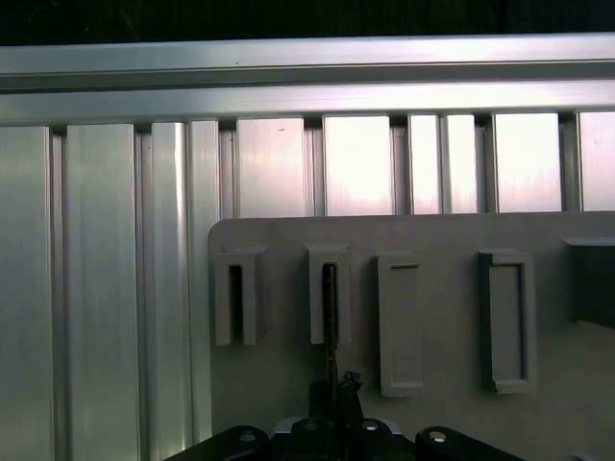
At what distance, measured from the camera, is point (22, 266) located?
17.2 centimetres

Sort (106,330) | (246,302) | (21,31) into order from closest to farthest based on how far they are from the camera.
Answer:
(246,302)
(106,330)
(21,31)

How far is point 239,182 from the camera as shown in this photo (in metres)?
0.173

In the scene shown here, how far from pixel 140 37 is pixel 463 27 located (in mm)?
850

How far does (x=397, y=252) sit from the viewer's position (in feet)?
0.545

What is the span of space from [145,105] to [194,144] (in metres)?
0.029

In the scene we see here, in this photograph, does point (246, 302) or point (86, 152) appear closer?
point (246, 302)

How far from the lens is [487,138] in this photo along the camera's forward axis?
17.6cm

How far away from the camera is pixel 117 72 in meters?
0.173

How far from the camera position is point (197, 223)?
17.2cm

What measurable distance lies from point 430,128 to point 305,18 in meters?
0.970

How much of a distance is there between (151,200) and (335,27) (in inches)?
38.87

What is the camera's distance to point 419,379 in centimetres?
15.8

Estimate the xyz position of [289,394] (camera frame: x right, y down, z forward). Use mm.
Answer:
(-7, 70, 167)

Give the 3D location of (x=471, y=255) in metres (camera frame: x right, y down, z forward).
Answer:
(0.073, 0.009, 0.167)

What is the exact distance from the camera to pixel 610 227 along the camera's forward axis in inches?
6.71

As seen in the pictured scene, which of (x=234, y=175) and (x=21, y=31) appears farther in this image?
(x=21, y=31)

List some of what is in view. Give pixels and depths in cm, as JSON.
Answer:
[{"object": "ram", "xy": [329, 306], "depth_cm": 15.0}]
